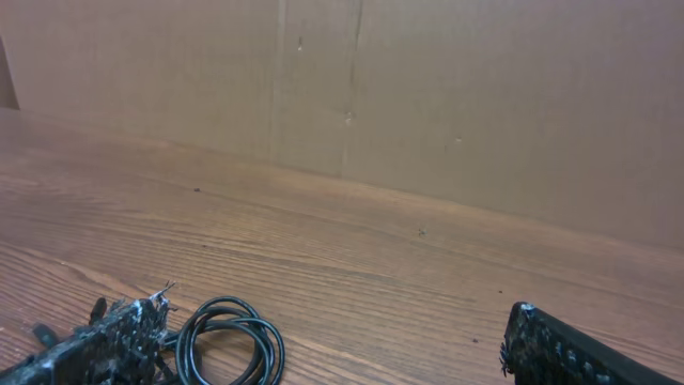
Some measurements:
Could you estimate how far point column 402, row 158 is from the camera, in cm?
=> Its depth is about 61.8 centimetres.
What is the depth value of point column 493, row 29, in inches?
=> Close to 20.1 inches.
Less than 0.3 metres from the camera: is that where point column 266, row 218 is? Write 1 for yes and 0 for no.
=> 0
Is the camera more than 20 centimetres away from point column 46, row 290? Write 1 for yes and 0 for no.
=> 1
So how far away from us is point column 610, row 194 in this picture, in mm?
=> It's about 542 millimetres away.
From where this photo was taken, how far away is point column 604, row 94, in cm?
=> It's roughly 49.9 centimetres from the lens.
